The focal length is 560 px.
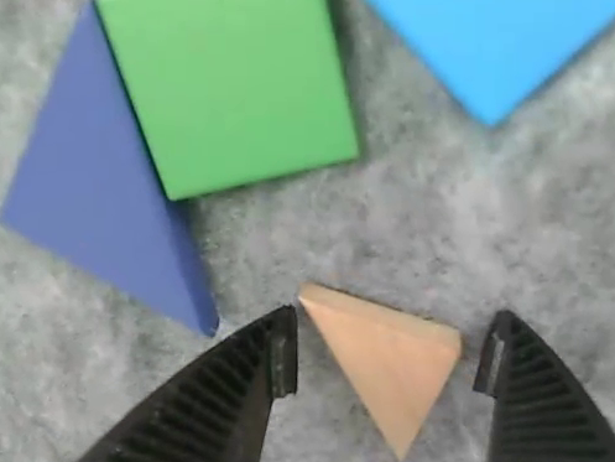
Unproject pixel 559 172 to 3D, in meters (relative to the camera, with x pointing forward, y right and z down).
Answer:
(0.103, 0.046, -0.011)

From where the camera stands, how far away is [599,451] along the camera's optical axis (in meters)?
0.08

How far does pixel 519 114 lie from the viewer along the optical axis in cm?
9.9

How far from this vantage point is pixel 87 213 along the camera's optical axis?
107mm

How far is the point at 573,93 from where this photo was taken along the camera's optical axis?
0.316ft

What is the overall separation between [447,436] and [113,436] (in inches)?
3.23

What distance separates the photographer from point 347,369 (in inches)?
4.69

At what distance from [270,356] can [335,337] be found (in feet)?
0.05

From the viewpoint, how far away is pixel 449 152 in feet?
0.34

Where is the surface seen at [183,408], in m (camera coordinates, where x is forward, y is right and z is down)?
(0.096, -0.021, 0.030)

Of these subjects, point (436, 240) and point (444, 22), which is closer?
point (444, 22)

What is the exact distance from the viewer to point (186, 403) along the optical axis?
3.78 inches

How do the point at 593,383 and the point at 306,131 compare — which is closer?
the point at 306,131

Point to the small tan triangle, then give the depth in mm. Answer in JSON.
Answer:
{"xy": [389, 369], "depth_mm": 118}

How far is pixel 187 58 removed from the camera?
9.4 centimetres

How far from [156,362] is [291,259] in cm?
4.4

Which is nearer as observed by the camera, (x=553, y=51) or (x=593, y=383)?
(x=553, y=51)
